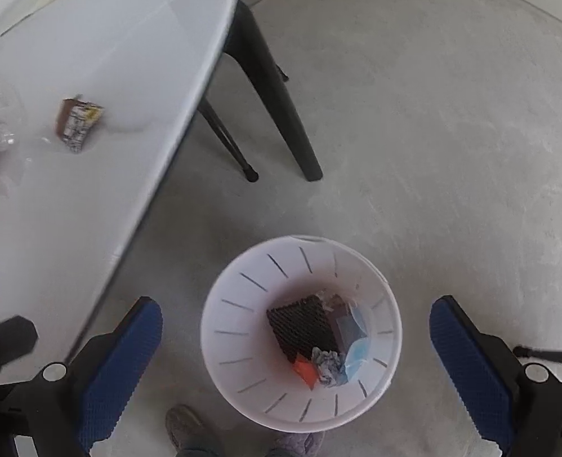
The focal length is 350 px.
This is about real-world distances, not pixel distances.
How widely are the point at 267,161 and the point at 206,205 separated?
0.24 meters

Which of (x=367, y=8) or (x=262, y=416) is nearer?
(x=262, y=416)

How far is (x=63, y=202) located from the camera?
27.8 cm

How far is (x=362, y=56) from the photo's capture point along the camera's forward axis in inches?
46.75

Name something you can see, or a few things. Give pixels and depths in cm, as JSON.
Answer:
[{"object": "table", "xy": [116, 21], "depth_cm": 36.8}, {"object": "floor", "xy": [493, 128], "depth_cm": 98.2}]

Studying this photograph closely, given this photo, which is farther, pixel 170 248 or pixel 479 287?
pixel 170 248

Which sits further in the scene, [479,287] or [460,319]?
[479,287]

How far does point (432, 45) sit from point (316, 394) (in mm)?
1285

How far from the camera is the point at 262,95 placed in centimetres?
67.5

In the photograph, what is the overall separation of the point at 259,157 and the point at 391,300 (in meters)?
0.83

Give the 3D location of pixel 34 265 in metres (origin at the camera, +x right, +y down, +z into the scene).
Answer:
(-0.230, 0.038, 0.265)

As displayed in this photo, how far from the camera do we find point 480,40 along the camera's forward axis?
1.10m

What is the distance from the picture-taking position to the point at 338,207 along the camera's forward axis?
3.347 ft

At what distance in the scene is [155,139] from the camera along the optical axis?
272 millimetres

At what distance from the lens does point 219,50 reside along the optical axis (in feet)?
0.99

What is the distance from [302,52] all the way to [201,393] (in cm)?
127.2

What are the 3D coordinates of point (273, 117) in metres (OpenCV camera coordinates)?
(-0.018, -0.247, 0.750)

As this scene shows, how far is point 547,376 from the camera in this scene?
6.2 centimetres
